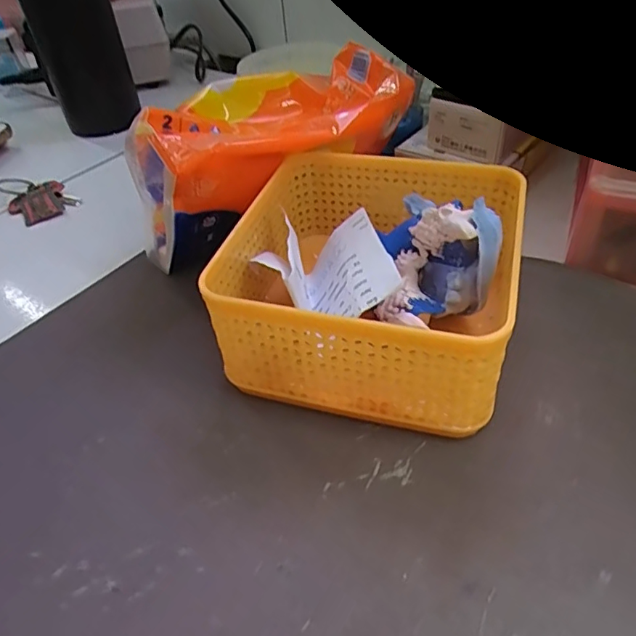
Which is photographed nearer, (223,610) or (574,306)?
(223,610)

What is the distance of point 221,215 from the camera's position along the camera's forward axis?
0.990 ft

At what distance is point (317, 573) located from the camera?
200 millimetres

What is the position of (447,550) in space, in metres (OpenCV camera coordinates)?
(0.049, 0.088, 0.204)

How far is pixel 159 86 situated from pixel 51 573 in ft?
1.641

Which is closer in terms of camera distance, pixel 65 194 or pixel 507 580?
pixel 507 580

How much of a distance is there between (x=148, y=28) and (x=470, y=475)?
50.4 cm

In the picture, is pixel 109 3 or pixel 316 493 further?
pixel 109 3

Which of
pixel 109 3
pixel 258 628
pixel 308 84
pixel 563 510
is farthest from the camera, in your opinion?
pixel 109 3

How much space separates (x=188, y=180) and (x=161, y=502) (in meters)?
0.150

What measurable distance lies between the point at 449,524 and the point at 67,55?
0.480 m

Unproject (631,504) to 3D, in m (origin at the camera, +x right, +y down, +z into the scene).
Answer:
(0.122, 0.072, 0.210)

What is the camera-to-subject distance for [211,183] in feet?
0.910

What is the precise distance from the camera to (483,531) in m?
0.208

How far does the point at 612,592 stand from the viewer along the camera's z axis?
18.9cm

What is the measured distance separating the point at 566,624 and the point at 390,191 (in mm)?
219

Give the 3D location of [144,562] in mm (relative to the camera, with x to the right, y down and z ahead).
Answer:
(-67, 94, 208)

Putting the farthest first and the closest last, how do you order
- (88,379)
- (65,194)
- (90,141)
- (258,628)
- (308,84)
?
(90,141) → (65,194) → (308,84) → (88,379) → (258,628)

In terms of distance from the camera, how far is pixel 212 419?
25.6 centimetres

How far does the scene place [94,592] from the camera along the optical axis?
20.3 cm

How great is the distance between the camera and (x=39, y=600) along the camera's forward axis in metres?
0.201

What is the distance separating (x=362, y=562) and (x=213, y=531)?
6.0 centimetres

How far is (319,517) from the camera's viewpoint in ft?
0.703
